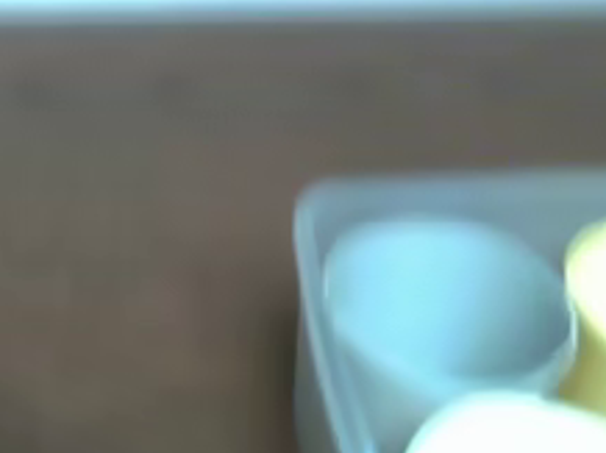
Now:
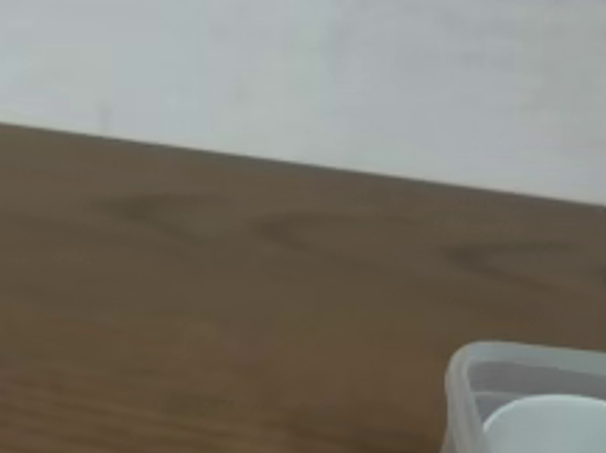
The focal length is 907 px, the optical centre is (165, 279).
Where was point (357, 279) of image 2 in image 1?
[242, 123]
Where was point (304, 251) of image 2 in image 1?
[190, 104]
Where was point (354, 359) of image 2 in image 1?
[243, 203]
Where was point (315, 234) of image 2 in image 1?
[200, 85]
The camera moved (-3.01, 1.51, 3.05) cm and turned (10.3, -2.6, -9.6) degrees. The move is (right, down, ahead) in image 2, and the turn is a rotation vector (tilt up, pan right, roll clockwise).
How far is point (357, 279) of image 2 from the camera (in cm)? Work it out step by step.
In image 1: (242, 123)
Lens distortion: small
With the camera's turn undone = (242, 123) rotated by (-10.3, 2.6, 9.6) degrees = (293, 305)
Shift in x = 293 - 357 = -64 px
Pixels from centre = 293 - 165 = 128 px
Depth = (focal length * move right - pixels from centre * move ahead) / shift = (907 * (-3.01) - 128 * 3.05) / (-64) = (-2730.07 - 390.4) / (-64) = -3120.47 / (-64) = 48.8 cm
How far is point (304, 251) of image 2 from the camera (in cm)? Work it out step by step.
In image 1: (190, 104)
Lens distortion: small
With the camera's turn undone = (190, 104) rotated by (-10.3, 2.6, 9.6) degrees = (245, 278)
Shift in x = 245 - 304 = -59 px
Pixels from centre = 245 - 165 = 80 px
Depth = (focal length * move right - pixels from centre * move ahead) / shift = (907 * (-3.01) - 80 * 3.05) / (-59) = (-2730.07 - 244) / (-59) = -2974.07 / (-59) = 50.4 cm
